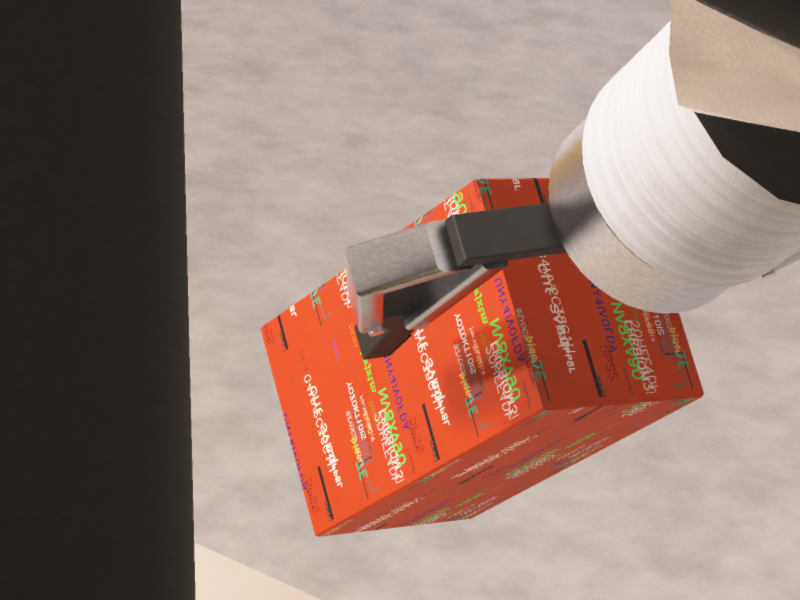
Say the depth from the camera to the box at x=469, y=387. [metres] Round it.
0.8
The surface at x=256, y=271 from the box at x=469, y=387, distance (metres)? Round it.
1.8
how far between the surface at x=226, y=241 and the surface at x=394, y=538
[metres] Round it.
0.6
